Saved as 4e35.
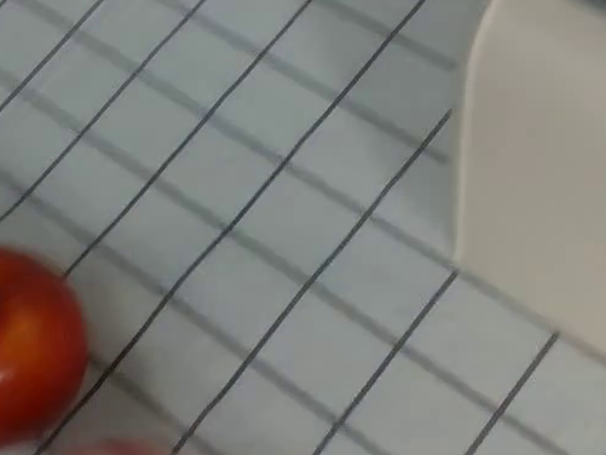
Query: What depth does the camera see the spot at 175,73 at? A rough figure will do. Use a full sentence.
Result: The camera is separated from the spot at 175,73 by 566 mm.
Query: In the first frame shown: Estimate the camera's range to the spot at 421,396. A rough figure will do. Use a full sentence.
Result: The range from the camera to the spot at 421,396 is 450 mm.
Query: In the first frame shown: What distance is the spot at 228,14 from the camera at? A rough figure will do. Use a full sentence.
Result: The depth of the spot at 228,14 is 580 mm.
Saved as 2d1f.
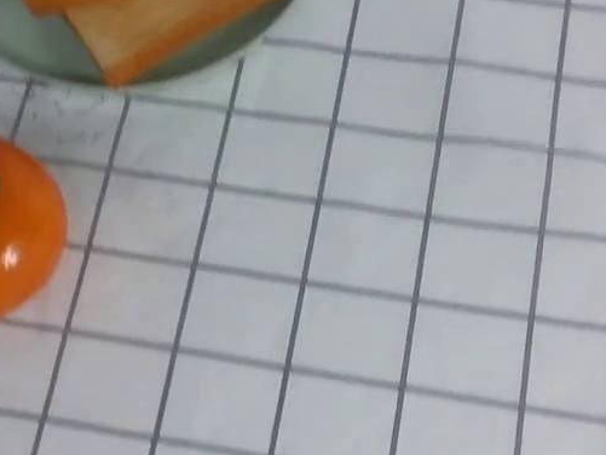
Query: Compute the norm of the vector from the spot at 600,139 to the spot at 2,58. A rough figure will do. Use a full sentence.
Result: The spot at 2,58 lies at a distance from the spot at 600,139 of about 272 mm.
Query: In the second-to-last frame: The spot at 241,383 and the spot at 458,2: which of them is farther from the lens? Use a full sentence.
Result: For the spot at 241,383 versus the spot at 458,2, the deeper object is the spot at 458,2.
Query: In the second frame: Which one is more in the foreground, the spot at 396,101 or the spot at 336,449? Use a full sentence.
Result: Of the spot at 336,449 and the spot at 396,101, the one nearer the lens is the spot at 336,449.
